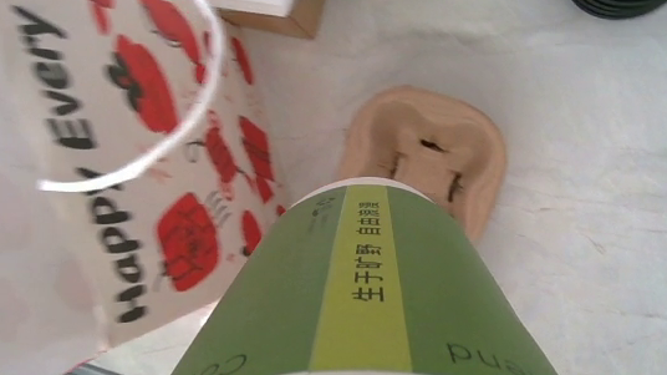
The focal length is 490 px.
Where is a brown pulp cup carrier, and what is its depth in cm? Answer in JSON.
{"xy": [415, 136], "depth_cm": 35.7}
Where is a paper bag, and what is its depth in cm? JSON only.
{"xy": [102, 45], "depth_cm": 22.8}
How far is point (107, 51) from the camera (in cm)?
23.0
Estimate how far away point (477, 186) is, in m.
0.313
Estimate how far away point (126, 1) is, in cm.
25.3
